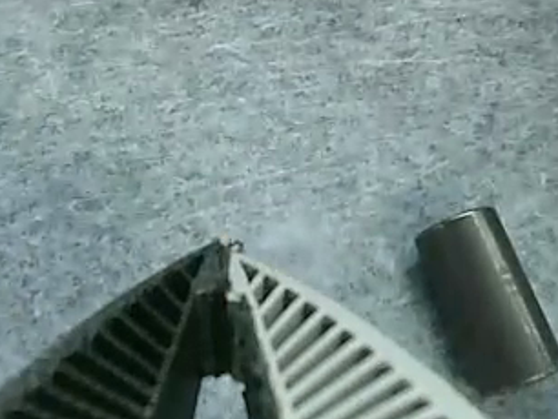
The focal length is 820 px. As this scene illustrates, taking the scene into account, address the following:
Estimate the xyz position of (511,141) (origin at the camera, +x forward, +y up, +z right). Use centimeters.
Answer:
(18.1, 1.5, 5.1)

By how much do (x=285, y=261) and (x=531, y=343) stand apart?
51 millimetres

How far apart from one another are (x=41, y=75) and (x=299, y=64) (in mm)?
60

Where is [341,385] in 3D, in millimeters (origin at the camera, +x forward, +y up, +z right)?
(100, -21, 7)

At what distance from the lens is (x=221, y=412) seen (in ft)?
0.545

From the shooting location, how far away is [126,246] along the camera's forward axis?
0.176 meters

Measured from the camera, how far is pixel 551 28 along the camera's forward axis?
0.618ft

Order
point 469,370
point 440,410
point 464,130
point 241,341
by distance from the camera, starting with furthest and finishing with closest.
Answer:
point 464,130 > point 469,370 > point 241,341 > point 440,410

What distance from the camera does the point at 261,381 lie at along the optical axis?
0.106 m

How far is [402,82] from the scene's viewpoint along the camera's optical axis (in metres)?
0.186

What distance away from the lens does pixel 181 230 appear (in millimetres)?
177

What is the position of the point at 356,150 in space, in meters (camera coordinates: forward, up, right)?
(0.181, 0.013, 0.017)

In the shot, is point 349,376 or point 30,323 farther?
point 30,323

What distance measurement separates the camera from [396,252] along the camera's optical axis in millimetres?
174

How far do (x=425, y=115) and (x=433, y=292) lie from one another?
0.040 metres

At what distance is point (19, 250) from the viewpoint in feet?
0.579

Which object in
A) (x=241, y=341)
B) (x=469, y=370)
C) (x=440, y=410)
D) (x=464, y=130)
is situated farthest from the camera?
(x=464, y=130)

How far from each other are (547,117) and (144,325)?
0.110m

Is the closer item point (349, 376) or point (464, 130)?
point (349, 376)

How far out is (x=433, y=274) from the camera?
164mm

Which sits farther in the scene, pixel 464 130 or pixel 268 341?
pixel 464 130

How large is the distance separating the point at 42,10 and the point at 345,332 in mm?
124

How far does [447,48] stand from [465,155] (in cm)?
2.7
